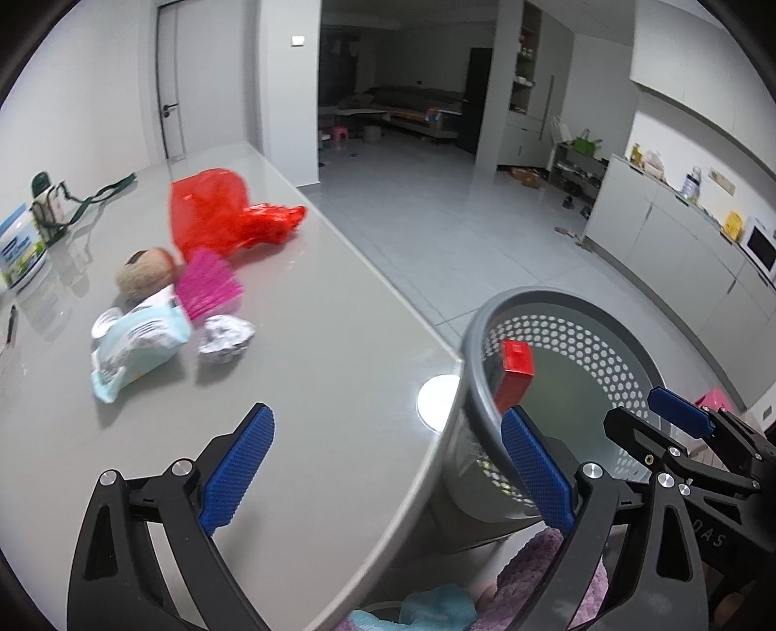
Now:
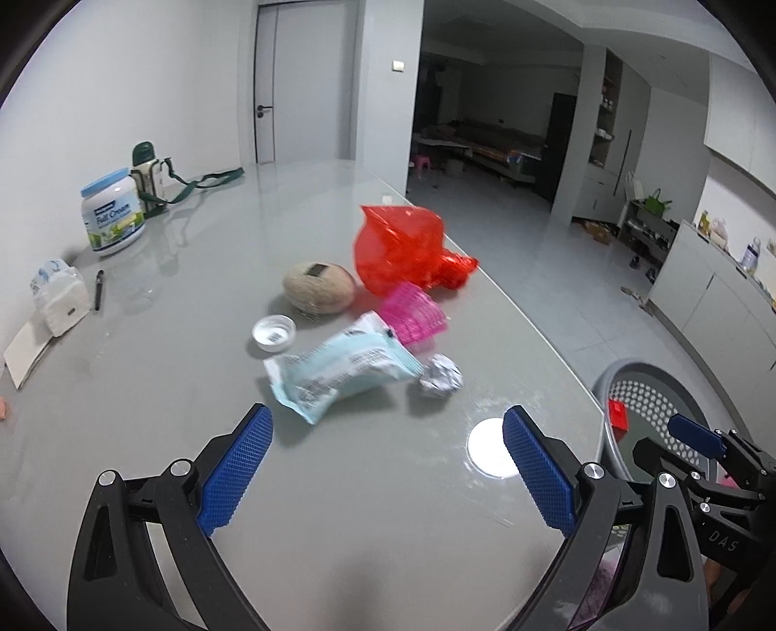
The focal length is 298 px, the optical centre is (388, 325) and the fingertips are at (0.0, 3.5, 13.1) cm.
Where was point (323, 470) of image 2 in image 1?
[124, 446]
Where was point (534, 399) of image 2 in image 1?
[347, 351]
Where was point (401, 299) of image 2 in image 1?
[193, 266]
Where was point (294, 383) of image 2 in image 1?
[101, 367]
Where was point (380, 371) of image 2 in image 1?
[152, 341]
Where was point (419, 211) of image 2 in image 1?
[215, 172]
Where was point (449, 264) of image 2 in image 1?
[259, 218]
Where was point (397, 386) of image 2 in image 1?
[187, 355]
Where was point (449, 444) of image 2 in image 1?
[227, 412]
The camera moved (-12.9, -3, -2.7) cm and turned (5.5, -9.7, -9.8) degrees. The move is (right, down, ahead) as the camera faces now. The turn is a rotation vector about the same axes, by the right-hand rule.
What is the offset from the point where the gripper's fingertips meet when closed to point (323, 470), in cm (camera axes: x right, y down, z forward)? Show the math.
In image 1: (124, 446)
Lens distortion: too large to triangulate
Depth by eye ≈ 18.3 cm
Right of the camera ≈ -4.4 cm
Down from the camera ≈ 9.9 cm
Offset = (right, down, depth) - fingertips = (-4.4, 9.9, 18.3) - (0.0, 3.5, 13.1) = (-4.4, 6.4, 5.2) cm
Is that point where the fingertips would close? no
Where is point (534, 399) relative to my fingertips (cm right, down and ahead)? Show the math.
In image 1: (347, 351)
Lens distortion: too large to triangulate
Depth by eye ≈ 23.9 cm
Right of the camera ≈ 13.2 cm
Down from the camera ≈ 6.7 cm
Offset = (right, down, depth) - fingertips = (13.2, 6.7, 23.9) - (0.0, 3.5, 13.1) = (13.2, 3.2, 10.8) cm
Is that point where the fingertips would close? no
